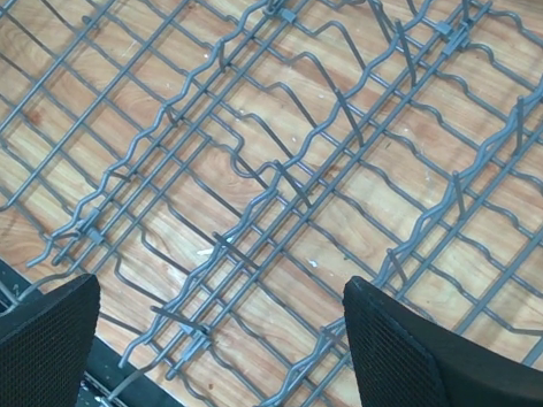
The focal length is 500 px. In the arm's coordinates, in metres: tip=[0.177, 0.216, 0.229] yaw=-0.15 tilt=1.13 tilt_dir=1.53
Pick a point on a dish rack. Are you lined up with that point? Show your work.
Dish rack: at (184, 148)
Going straight down, the gripper lands at: (298, 321)
Error right in the image ~ -0.087 m
Error up in the image ~ 0.136 m
Image right, in the arm's axes = (cos(yaw), sin(yaw)) = (cos(-0.15), sin(-0.15)) = (0.989, -0.149)
Image up, in the arm's axes = (-sin(yaw), cos(yaw)) = (0.149, 0.989)
Move = error right * image right + error up * image up = -0.087 * (0.989, -0.149) + 0.136 * (0.149, 0.989) = (-0.066, 0.147) m
Goal = tip + move = (0.177, 0.216) + (-0.066, 0.147) = (0.111, 0.363) m
Distance to move = sqrt((-0.066)**2 + 0.147**2) = 0.161 m
Lined up (within 0.02 m)? 0.161 >= 0.02, so no
